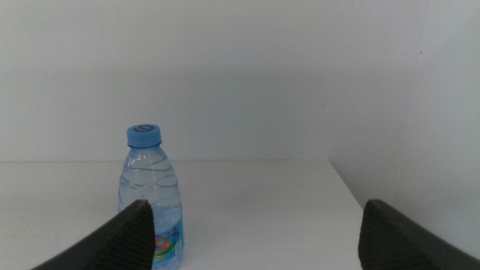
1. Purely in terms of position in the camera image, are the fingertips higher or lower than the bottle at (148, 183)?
The fingertips are lower in the camera image.
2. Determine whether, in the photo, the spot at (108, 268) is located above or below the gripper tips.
In the photo, the spot at (108, 268) is below the gripper tips.
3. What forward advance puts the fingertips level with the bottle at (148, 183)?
That'd be 18.7 cm.
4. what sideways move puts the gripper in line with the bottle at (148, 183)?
For the bottle at (148, 183): 9.3 cm left.
